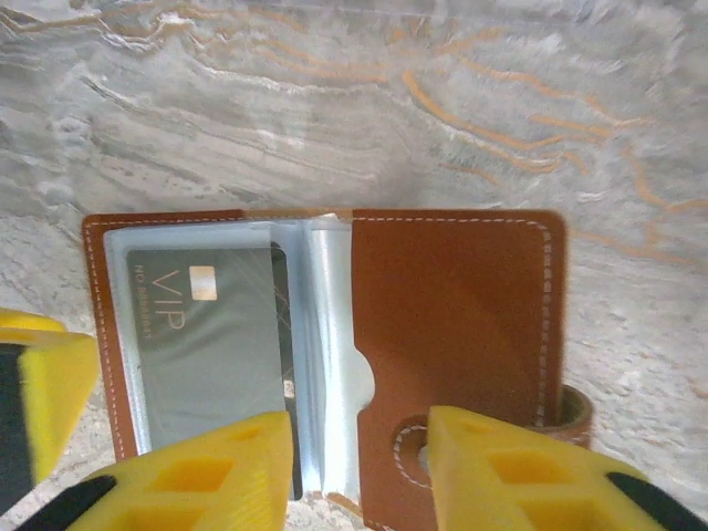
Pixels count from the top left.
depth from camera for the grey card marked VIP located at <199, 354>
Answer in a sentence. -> The photo places the grey card marked VIP located at <199, 354> at a depth of 14.0 centimetres.
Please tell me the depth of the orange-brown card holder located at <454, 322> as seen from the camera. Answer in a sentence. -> Relative to the camera, the orange-brown card holder located at <454, 322> sits at a depth of 11.4 centimetres.
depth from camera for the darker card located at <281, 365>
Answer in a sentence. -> The camera's distance to the darker card located at <281, 365> comes out to 13.5 centimetres.
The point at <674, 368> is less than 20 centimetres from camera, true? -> Yes.
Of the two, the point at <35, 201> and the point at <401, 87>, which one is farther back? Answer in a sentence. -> Given the point at <35, 201> and the point at <401, 87>, the farther one from the lens is the point at <35, 201>.
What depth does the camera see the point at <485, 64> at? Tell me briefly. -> The point at <485, 64> is at a depth of 12.5 centimetres.
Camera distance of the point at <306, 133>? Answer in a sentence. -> Judging by eye, the point at <306, 133> is 13.8 centimetres from the camera.
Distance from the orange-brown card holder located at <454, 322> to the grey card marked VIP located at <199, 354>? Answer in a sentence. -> The grey card marked VIP located at <199, 354> and the orange-brown card holder located at <454, 322> are 8.2 centimetres apart.
